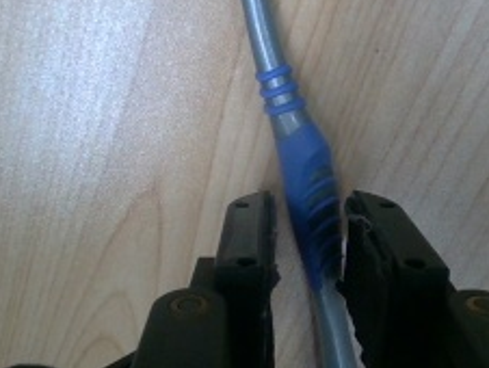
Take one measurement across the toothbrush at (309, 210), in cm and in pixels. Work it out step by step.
True size ≈ 1.0 cm
Endpoints: (290, 214), (341, 204)
Size in pixels = √((341 − 290)² + (214 − 204)²) = 52 px
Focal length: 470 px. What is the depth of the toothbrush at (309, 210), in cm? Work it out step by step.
Depth = focal length × true size ÷ size in pixels = 470 × 1.0 ÷ 52 = 9.0 cm
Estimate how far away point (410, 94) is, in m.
0.10
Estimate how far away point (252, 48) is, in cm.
9.8
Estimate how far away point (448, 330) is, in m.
0.07
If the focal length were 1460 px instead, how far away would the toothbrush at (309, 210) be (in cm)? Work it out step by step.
Depth = focal length × true size ÷ size in pixels = 1460 × 1.0 ÷ 52 = 28.1 cm
